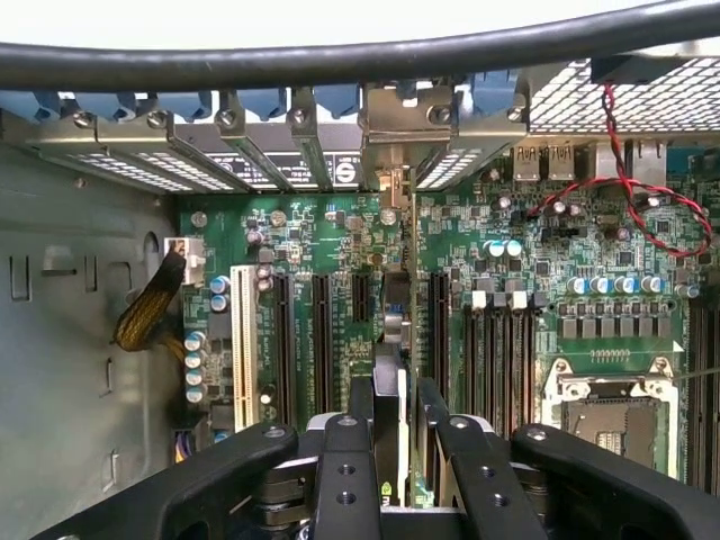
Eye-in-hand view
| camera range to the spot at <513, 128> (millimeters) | 125 |
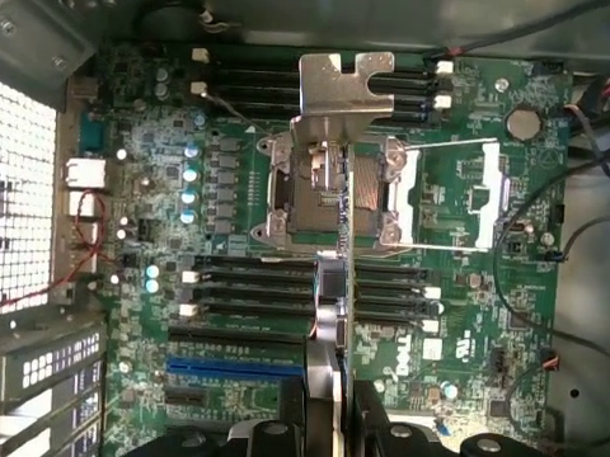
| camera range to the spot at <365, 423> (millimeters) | 117 |
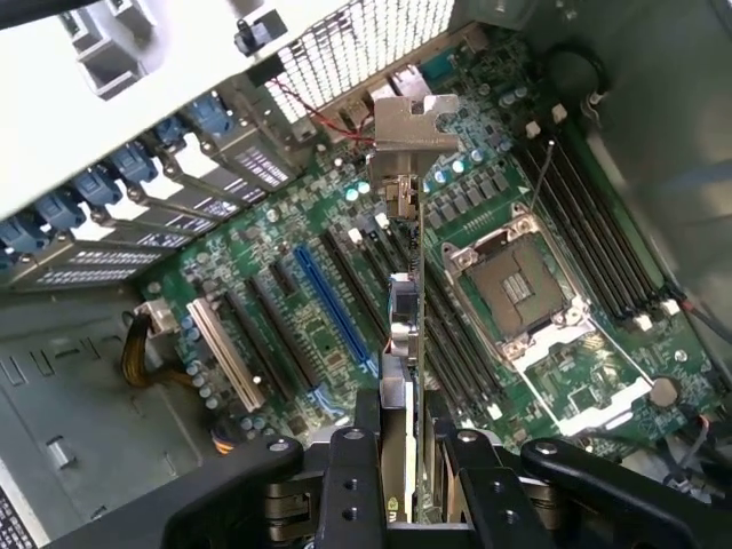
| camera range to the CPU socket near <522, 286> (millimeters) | 309 |
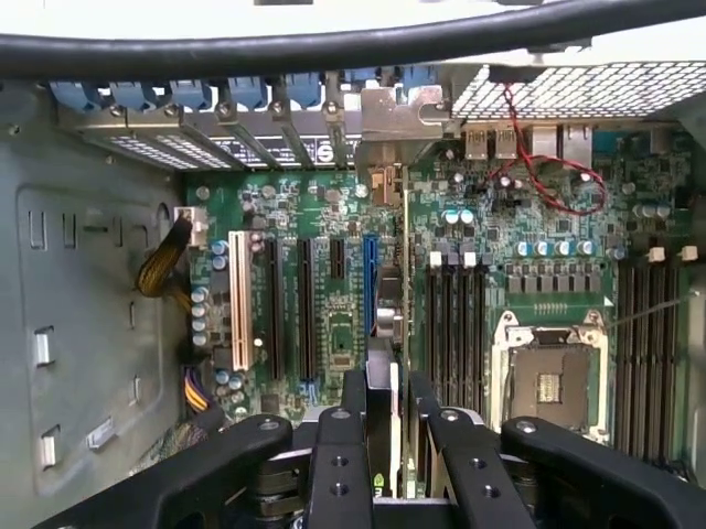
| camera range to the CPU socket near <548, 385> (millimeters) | 279 |
